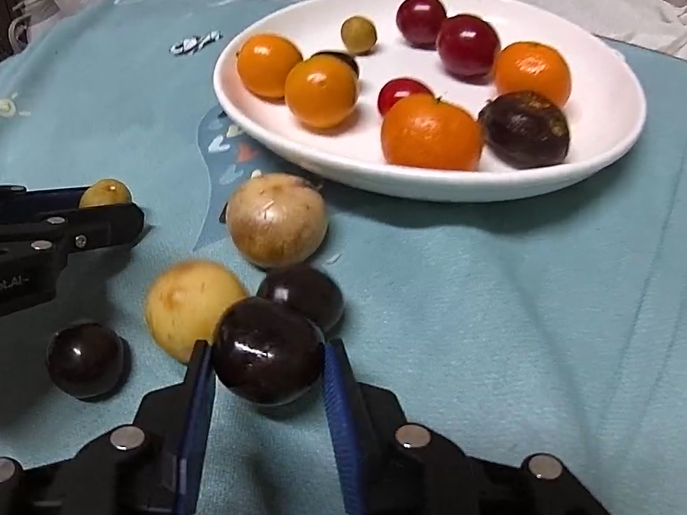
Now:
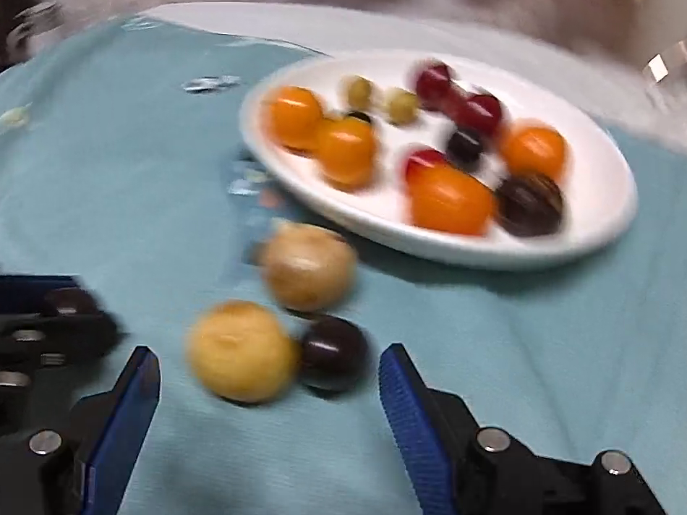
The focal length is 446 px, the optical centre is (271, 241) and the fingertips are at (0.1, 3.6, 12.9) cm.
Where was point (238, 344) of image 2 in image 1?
[181, 305]
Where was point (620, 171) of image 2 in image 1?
[628, 86]
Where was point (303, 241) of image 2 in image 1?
[265, 191]
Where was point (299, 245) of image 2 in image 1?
[262, 196]
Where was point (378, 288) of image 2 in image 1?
[357, 234]
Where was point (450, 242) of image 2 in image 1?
[433, 178]
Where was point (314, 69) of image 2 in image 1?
[288, 14]
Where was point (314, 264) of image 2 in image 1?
[277, 215]
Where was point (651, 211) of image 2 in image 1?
[670, 130]
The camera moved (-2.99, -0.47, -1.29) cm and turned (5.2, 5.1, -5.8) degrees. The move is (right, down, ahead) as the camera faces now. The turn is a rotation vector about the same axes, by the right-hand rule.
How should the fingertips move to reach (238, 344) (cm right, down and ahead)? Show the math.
Same point in image 1: (181, 305)
Lens distortion: small
With the camera's turn undone = (181, 305) rotated by (-5.2, -5.1, 5.8) degrees = (129, 337)
Parallax in x = 129 − 238 = -109 px
Pixels from centre = 129 − 271 = -142 px
Depth = (focal length × move right − pixels from centre × move ahead) / parallax = (446 × (-2.99) − (-142) × (-1.29)) / (-109) = (-1333.54 − 183.18) / (-109) = -1516.72 / (-109) = 13.9 cm
Right of the camera = (x − centre x) × depth / focal length = (238 − 271) × 13.9 / 446 = -1.0 cm
Down from the camera = (y − centre y) × depth / focal length = (344 − 241) × 13.9 / 446 = 3.2 cm
From the fingertips = (right, down, depth) − fingertips = (-1.0, 3.2, 13.9) − (0.1, 3.6, 12.9) = (-1.1, -0.4, 1.0) cm
Would the fingertips close on that exact spot? maybe
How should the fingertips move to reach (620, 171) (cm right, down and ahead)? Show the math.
Same point in image 1: (628, 86)
Lens distortion: too large to triangulate
Depth ≈ 21.4 cm
Right of the camera ≈ 21.9 cm
Down from the camera ≈ -4.4 cm
From the fingertips = (right, down, depth) − fingertips = (21.9, -4.4, 21.4) − (0.1, 3.6, 12.9) = (21.8, -8.0, 8.5) cm
Would the fingertips close on that exact spot? no
